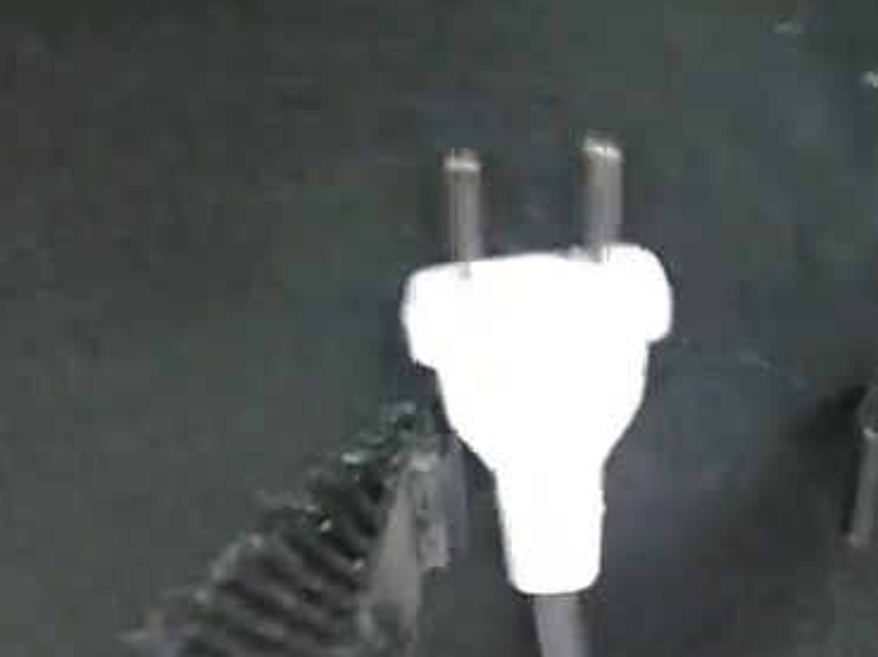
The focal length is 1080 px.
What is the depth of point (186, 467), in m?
0.115
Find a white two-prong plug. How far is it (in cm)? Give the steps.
Position in the image: (534, 341)
Opposite edges: (402, 320), (642, 389)
Apparent size = √((642 − 402)² + (389 − 320)²) = 250 px
True size ≈ 2.6 cm
Distance from the camera = focal length × true size / apparent size = 1080 × 2.6 / 250 = 11.2 cm
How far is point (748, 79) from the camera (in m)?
0.107
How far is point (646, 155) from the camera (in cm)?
10.9
